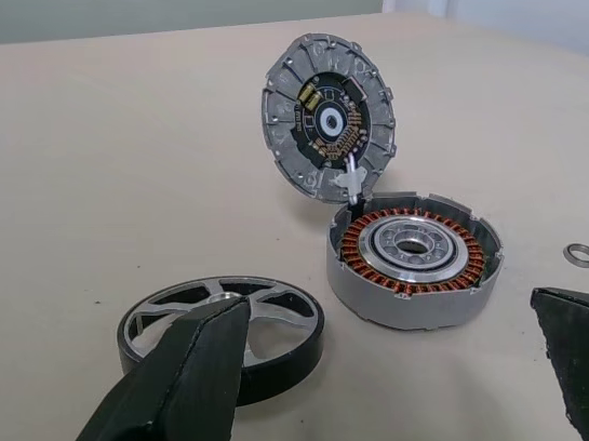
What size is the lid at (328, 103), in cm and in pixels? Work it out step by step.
Actual size ≈ 8.7 cm
Opposite edges: (328, 35), (328, 201)
Size in the image = 201 - 35 = 166 px
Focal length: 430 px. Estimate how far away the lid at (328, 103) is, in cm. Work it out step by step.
Distance from the camera = focal length * actual size / size in the image = 430 * 8.7 / 166 = 22.5 cm
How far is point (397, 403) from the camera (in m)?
0.168
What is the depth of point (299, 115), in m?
0.223
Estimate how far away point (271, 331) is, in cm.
17.7
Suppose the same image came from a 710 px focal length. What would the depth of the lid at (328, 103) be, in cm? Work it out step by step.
Distance from the camera = focal length * actual size / size in the image = 710 * 8.7 / 166 = 37.2 cm
